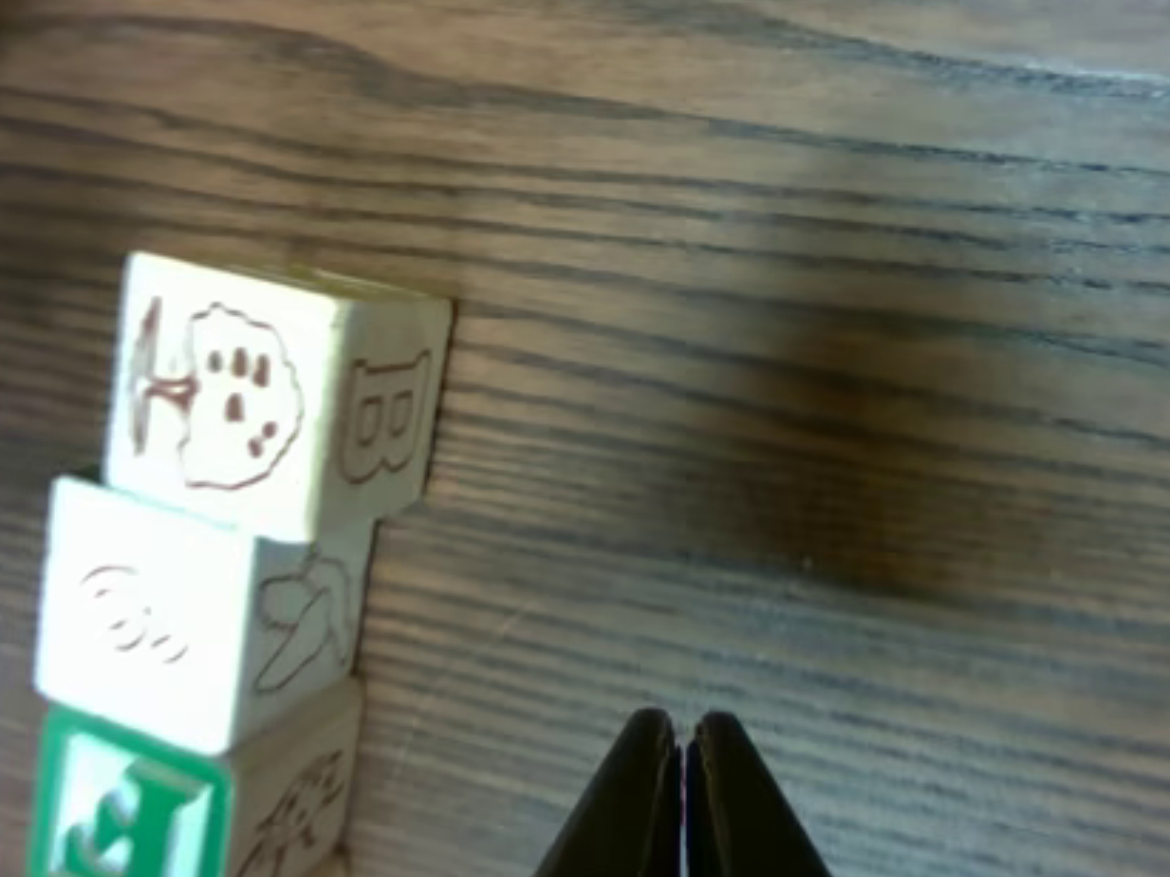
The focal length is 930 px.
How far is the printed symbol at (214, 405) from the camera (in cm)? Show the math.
True size ≈ 2.2 cm
Edges: (206, 489), (224, 307)
Size in pixels = √((224 − 206)² + (489 − 307)²) = 183 px
Depth = focal length × true size / size in pixels = 930 × 2.2 / 183 = 11.2 cm
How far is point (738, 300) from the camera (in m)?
0.123
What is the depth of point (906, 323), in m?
0.119
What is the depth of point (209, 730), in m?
0.115
